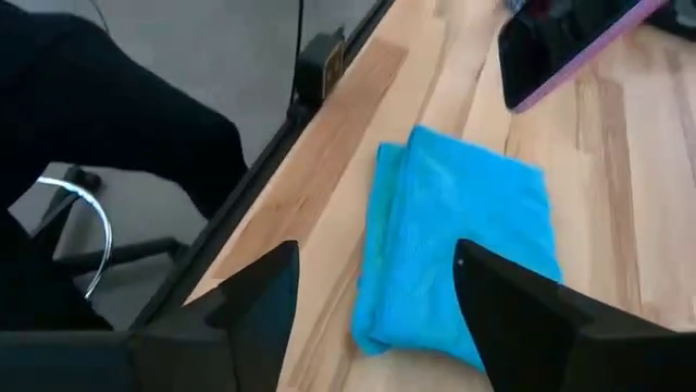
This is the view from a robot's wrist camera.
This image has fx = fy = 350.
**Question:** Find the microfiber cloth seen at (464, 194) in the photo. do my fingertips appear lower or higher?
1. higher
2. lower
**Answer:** 2

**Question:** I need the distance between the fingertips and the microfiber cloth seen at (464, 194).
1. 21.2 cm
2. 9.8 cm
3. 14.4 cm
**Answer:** 1

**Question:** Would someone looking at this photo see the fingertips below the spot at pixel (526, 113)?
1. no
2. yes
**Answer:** 2

